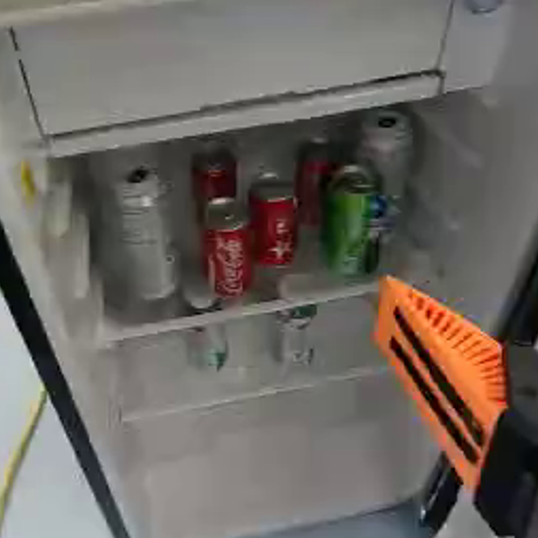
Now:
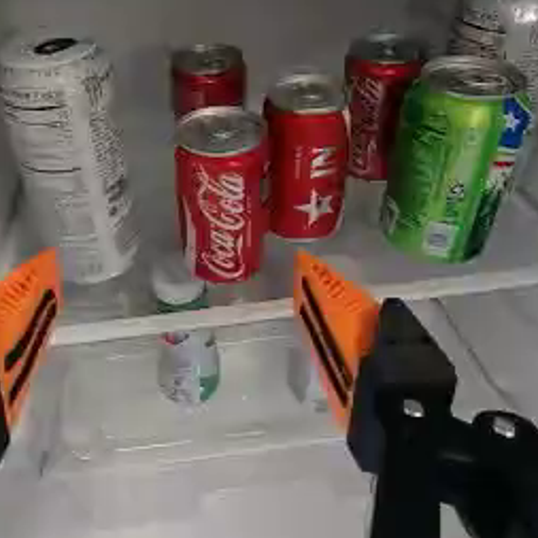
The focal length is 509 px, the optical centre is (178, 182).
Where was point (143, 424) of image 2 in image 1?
[180, 384]
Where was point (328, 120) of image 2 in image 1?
[284, 203]
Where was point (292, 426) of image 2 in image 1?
[276, 379]
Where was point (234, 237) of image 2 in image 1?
[236, 270]
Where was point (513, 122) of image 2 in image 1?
[377, 205]
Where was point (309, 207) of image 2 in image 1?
[277, 249]
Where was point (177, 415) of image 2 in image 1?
[201, 378]
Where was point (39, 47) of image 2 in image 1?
[130, 178]
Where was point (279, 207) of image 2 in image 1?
[261, 249]
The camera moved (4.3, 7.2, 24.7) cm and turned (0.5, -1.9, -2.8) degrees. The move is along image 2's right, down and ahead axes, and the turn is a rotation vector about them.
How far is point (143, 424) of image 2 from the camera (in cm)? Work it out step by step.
Same point in image 1: (180, 384)
Lens distortion: small
Corrected for the turn = (180, 384) rotated by (-0.5, 1.9, 2.8) degrees = (187, 390)
Shift in x = 187 - 143 = 44 px
Pixels from centre = 187 - 178 = 9 px
Depth = (focal length × move right - pixels from centre × move ahead) / shift = (509 × 4.3 - 9 × 24.7) / 44 = (2188.7 - 222.3) / 44 = 1966.4 / 44 = 44.7 cm
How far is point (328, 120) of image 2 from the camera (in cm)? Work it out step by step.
Same point in image 1: (284, 203)
Lens distortion: small
Corrected for the turn = (284, 203) rotated by (-0.5, 1.9, 2.8) degrees = (301, 213)
Shift in y = 213 - 120 = 93 px
Pixels from centre = 213 - 182 = 31 px
Depth = (focal length × move down - pixels from centre × move ahead) / shift = (509 × 7.2 - 31 × 24.7) / 93 = (3664.8 - 765.7) / 93 = 2899.1 / 93 = 31.2 cm
